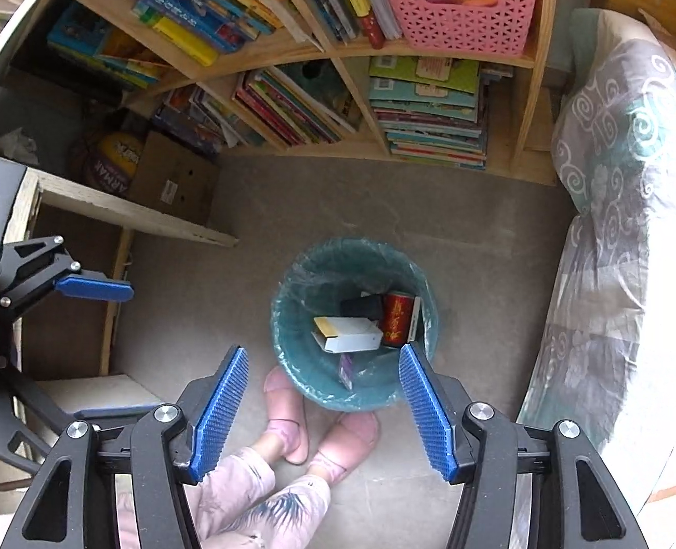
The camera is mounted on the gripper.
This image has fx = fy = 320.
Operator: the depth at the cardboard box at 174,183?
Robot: ~734 mm
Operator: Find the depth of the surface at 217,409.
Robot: ~83 mm
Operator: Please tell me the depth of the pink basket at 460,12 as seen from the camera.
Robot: ~235 mm
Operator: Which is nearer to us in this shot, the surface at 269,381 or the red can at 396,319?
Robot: the red can at 396,319
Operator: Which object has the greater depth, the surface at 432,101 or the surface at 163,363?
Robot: the surface at 163,363
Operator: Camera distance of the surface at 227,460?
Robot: ~492 mm
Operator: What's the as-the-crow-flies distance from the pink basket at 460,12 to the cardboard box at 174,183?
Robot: ~752 mm
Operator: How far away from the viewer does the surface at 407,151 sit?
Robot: ~657 mm
